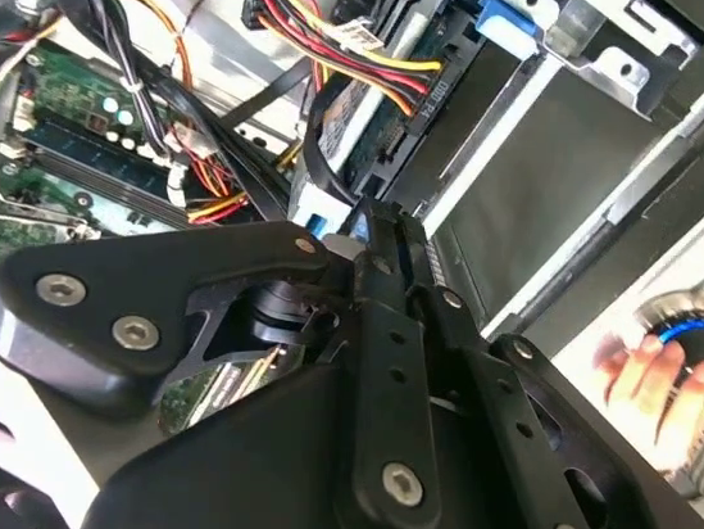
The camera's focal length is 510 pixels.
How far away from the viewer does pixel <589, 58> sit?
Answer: 5.7 in.
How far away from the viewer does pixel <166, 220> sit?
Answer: 12.6 in.
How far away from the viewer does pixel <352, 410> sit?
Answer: 2.8 in.
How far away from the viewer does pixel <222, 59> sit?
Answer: 11.4 in.
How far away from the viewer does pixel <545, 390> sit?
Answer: 4.2 in.
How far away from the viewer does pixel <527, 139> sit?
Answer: 10.3 in.
